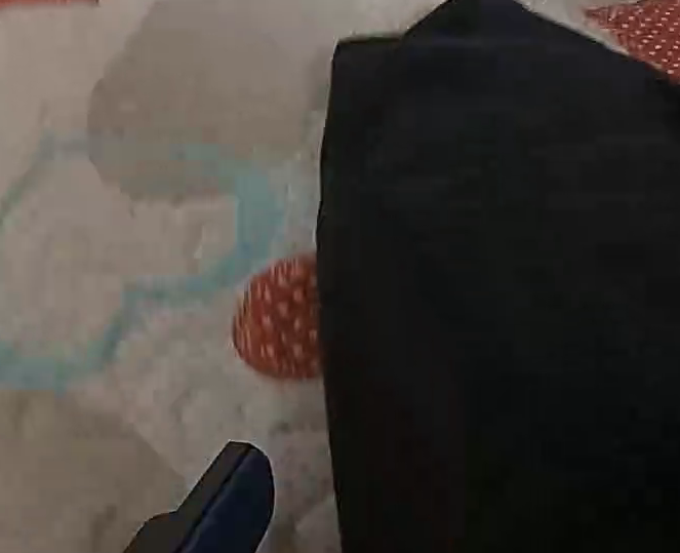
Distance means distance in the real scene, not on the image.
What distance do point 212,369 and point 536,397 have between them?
0.250ft

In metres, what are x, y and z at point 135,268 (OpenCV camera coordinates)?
(-0.057, -0.002, 0.168)

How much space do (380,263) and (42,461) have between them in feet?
0.317

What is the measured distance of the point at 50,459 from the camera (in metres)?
0.139

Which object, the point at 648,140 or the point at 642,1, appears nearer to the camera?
the point at 648,140

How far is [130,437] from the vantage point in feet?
0.466

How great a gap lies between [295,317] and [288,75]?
0.094 meters

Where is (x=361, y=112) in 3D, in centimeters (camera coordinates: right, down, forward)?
(0.5, -4.5, 17.0)

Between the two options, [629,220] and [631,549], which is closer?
[631,549]

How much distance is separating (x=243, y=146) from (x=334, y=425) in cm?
9.5

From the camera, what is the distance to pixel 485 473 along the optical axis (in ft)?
0.392

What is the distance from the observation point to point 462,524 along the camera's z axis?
11.6cm

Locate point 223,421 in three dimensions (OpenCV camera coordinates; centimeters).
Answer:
(-2.8, 3.3, 14.4)

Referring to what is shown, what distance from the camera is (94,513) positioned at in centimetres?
13.2

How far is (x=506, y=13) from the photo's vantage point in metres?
0.186

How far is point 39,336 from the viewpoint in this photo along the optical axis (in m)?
0.158

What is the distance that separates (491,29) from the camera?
0.182m

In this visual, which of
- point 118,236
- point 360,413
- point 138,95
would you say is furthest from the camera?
point 138,95

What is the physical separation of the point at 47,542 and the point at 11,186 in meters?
0.113

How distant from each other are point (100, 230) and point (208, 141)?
0.044 m

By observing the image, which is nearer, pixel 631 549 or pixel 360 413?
pixel 631 549

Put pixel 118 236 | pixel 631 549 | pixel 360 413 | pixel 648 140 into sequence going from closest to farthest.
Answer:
pixel 631 549 → pixel 360 413 → pixel 648 140 → pixel 118 236

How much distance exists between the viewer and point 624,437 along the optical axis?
0.118 metres
